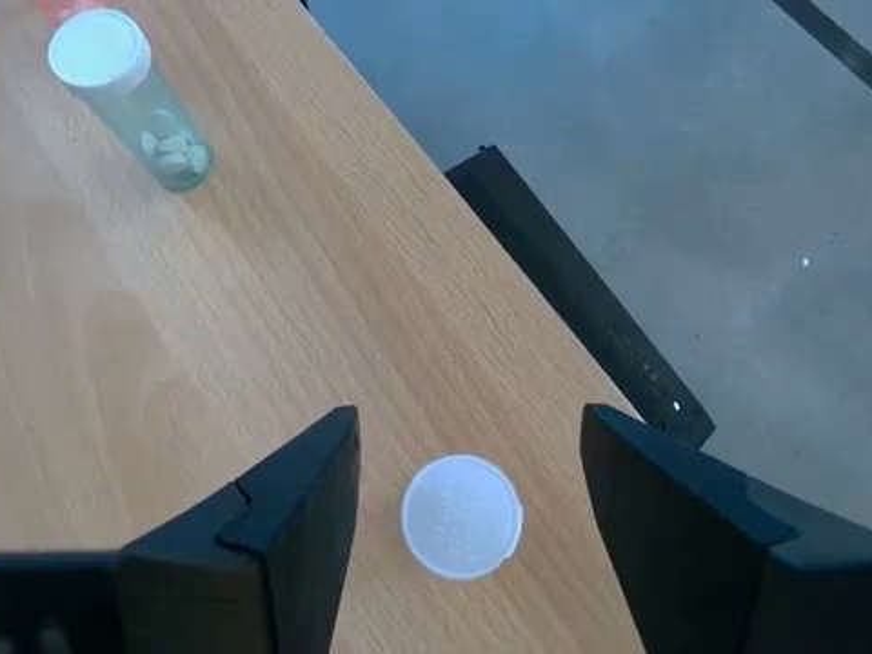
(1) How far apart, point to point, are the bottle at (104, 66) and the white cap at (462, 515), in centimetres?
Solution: Approximately 15.2 centimetres
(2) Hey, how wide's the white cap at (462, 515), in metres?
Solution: Approximately 0.026 metres
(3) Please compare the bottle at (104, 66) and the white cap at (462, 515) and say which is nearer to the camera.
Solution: The white cap
